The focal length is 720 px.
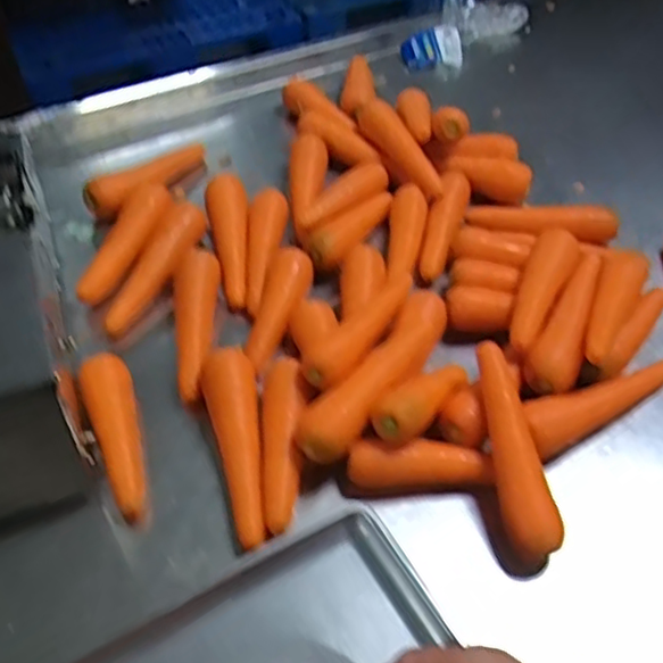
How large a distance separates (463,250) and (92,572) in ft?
1.634

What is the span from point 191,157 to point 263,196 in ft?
0.419

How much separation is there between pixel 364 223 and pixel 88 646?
0.506 meters

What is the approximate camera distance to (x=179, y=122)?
1005 millimetres

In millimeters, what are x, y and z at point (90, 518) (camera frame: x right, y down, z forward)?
(-206, 160, 611)

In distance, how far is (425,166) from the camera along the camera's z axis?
84.3cm

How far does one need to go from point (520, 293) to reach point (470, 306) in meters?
0.050

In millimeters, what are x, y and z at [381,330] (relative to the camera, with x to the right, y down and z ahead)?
(47, -1, 671)

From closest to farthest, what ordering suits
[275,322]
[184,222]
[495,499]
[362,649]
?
[362,649] → [495,499] → [275,322] → [184,222]

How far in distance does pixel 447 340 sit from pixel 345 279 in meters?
0.125

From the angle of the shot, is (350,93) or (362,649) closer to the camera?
(362,649)

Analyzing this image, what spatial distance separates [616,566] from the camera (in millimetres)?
610

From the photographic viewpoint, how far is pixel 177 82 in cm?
99.5

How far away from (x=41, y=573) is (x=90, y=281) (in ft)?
0.984

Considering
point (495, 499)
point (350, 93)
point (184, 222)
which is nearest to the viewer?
point (495, 499)

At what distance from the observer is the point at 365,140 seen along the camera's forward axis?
915 millimetres

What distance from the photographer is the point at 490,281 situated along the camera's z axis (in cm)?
75.8

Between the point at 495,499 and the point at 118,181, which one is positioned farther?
the point at 118,181

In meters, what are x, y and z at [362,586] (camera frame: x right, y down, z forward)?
(0.020, 0.166, 0.469)

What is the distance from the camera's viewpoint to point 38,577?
0.578 m

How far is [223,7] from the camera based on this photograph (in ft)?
8.175

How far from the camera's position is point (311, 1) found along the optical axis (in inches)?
98.80

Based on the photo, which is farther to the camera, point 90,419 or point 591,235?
point 591,235
